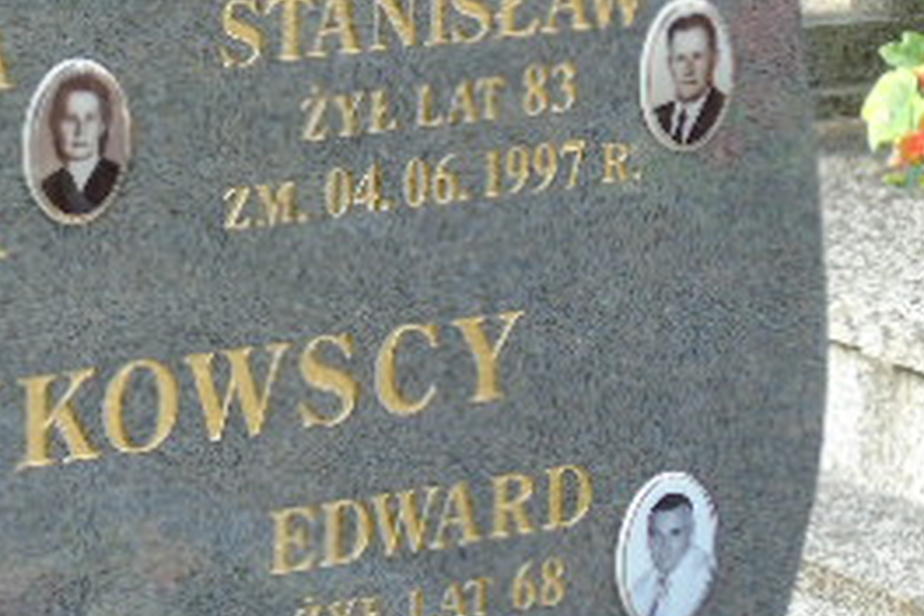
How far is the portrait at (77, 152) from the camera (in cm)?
285.8
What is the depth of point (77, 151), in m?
2.853
